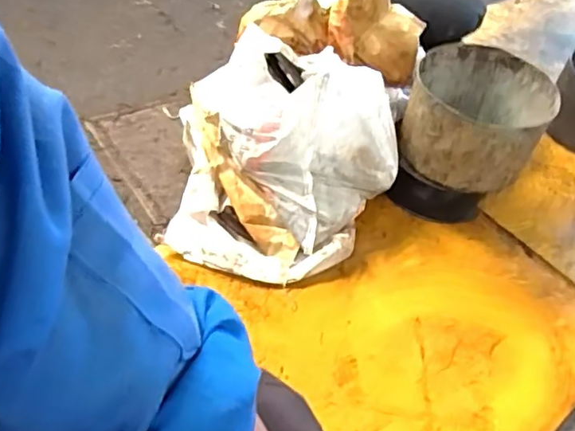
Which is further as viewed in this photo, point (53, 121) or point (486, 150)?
point (486, 150)

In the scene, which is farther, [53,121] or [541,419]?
[541,419]

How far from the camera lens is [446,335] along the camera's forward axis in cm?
111.8

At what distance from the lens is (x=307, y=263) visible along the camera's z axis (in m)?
1.150

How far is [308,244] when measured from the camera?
115.4cm

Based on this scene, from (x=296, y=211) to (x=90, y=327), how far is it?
91.4 centimetres

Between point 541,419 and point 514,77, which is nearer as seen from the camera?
point 541,419

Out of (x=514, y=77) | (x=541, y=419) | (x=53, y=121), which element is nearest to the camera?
(x=53, y=121)

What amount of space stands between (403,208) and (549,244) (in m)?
0.328

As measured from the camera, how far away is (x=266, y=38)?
1.166 metres

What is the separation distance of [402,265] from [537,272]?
0.293 meters

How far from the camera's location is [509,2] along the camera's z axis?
2156mm

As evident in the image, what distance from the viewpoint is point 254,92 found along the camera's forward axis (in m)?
1.153

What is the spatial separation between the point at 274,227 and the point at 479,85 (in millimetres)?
637

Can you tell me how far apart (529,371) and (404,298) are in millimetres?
250

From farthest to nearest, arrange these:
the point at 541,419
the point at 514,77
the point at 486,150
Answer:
the point at 514,77
the point at 486,150
the point at 541,419

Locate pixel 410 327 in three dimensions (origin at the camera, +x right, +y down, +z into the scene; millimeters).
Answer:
(234, 212, 1119)

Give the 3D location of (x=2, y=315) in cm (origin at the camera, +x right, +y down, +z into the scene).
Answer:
(-11.0, 3.8, 21.4)

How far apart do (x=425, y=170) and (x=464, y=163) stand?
0.089 meters

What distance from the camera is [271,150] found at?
112.1 cm

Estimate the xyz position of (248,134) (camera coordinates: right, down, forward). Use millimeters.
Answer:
(-78, -160, 1114)

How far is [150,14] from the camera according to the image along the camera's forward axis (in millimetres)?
1700

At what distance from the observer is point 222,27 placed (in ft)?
5.688
